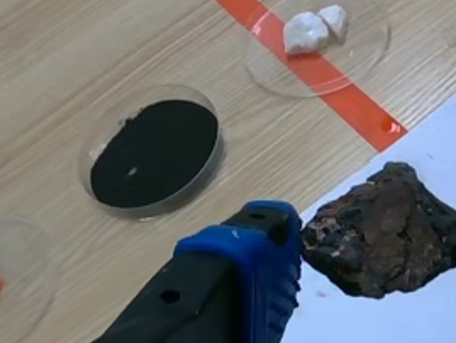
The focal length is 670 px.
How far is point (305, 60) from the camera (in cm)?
40.3
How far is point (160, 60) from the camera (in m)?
0.435
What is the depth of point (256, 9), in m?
0.437
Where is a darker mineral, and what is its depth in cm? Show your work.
Position in the image: (387, 236)
Opposite edges: (326, 276), (441, 203)
Size in the image = sqrt((441 - 326)^2 + (276 - 203)^2) = 136 px
Real size ≈ 3.0 cm
Depth = focal length * real size / size in the image = 670 * 3.0 / 136 = 14.8 cm
